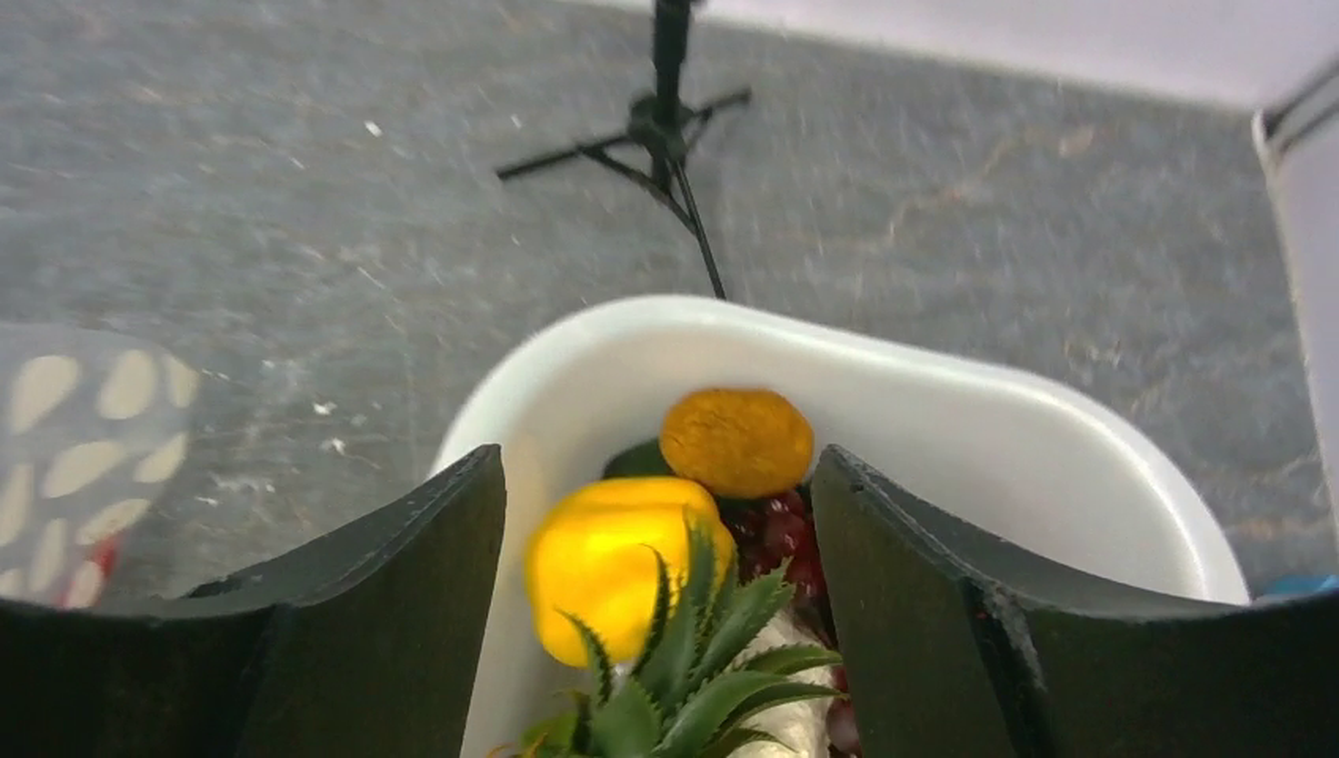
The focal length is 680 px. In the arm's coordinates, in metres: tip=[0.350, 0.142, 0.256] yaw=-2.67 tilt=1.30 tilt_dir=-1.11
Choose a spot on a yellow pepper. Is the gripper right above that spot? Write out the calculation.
Yellow pepper: at (621, 517)
Where the gripper would land: (648, 555)
Error right in the image ≈ -0.012 m
Error up in the image ≈ 0.016 m
Image right, in the arm's axes = (cos(yaw), sin(yaw)) = (cos(-2.67), sin(-2.67)) = (-0.891, -0.454)
Image up, in the arm's axes = (-sin(yaw), cos(yaw)) = (0.454, -0.891)
Move = error right × image right + error up × image up = -0.012 × (-0.891, -0.454) + 0.016 × (0.454, -0.891) = (0.018, -0.009) m
Goal = tip + move = (0.350, 0.142) + (0.018, -0.009) = (0.368, 0.133) m
Distance to move = √(0.018² + (-0.009)²) = 0.02012 m
Lined up (within 0.02 m)? 0.02012 ≥ 0.02, so no
